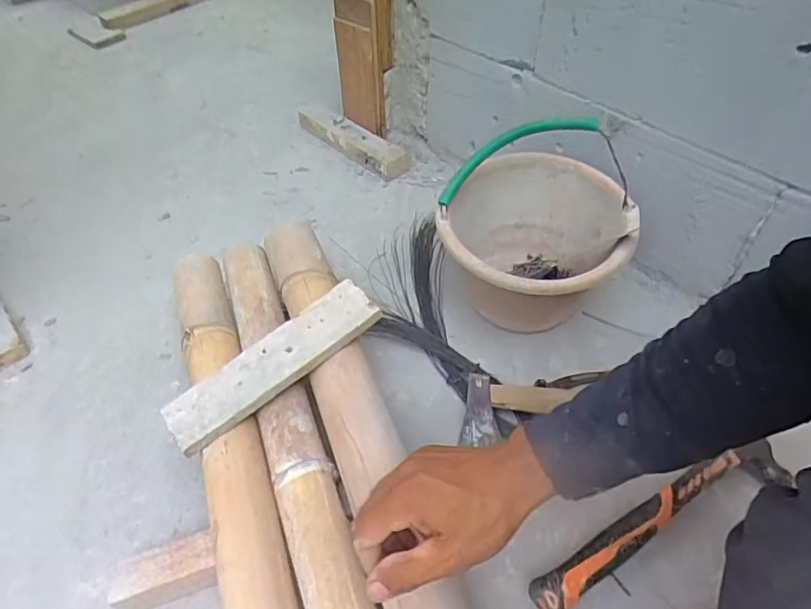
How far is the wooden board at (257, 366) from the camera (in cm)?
59.4
